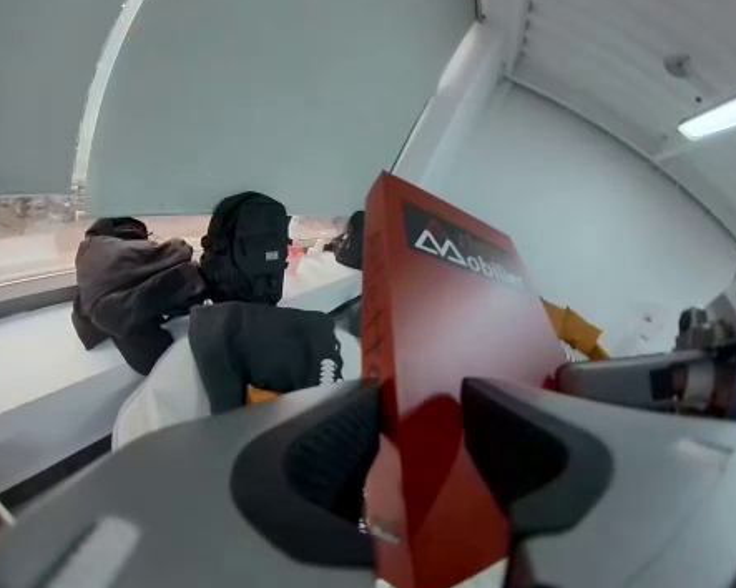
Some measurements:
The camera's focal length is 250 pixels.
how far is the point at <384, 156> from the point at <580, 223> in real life The actual distance between the point at <580, 223> and the point at <384, 156> is close to 84.2 inches.
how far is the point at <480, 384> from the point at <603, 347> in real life The actual distance between the point at <603, 347> and the point at <480, 384> is close to 133.1 inches.
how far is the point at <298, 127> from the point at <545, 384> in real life The actual distance between the point at <545, 384> and the point at <298, 127> is close to 41.4 inches.
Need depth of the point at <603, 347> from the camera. The z-distance from the camera to the point at <603, 347> is 83.4 inches.
